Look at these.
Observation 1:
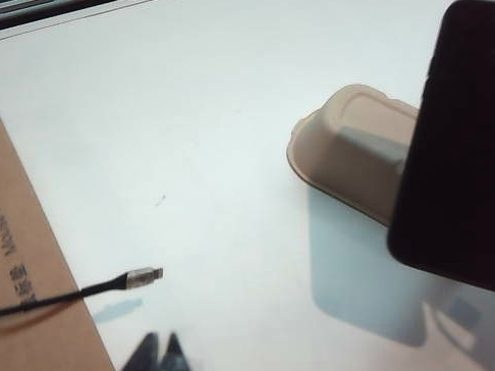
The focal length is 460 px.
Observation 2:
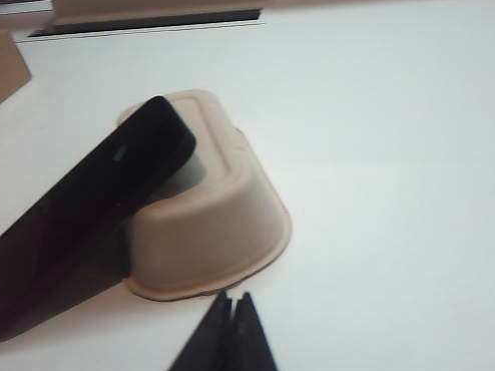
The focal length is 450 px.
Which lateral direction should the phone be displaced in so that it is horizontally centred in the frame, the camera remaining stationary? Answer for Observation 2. right
